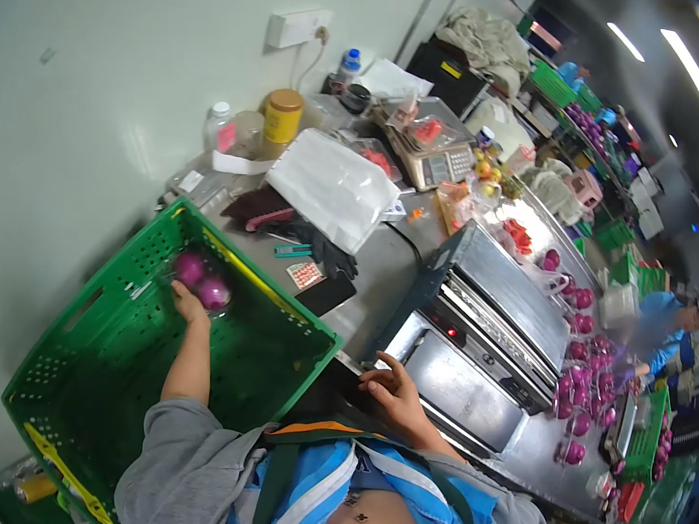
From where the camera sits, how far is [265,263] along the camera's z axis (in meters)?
0.659

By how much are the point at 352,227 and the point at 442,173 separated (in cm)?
46.2

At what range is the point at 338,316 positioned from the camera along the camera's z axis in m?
0.668

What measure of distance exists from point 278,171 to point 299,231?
151 mm

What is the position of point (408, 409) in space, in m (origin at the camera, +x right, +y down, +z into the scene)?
(0.088, 0.214, 0.378)

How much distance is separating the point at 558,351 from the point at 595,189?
1791 mm

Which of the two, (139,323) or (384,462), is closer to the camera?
(384,462)

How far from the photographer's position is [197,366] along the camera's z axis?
40.8 centimetres

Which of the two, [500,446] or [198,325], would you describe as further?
[500,446]

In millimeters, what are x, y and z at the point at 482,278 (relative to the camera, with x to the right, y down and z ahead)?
(313, 40, 635)

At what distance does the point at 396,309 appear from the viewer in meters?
0.717

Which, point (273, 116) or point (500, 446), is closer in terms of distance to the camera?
point (500, 446)

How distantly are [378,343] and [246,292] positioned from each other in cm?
32.5

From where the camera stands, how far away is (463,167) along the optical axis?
994 millimetres

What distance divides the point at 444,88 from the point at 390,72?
560 mm

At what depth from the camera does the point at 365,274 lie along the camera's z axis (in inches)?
28.68

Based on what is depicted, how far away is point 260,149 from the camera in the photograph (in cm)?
75.7

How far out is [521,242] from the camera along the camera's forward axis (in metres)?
0.990

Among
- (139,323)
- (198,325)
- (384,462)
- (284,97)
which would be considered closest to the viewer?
(384,462)

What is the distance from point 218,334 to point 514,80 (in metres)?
2.209

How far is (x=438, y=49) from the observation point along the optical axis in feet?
4.469

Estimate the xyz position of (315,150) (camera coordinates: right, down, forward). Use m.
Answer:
(-0.076, -0.257, 0.634)

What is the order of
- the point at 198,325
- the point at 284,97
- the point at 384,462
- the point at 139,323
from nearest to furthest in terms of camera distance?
the point at 384,462
the point at 198,325
the point at 139,323
the point at 284,97
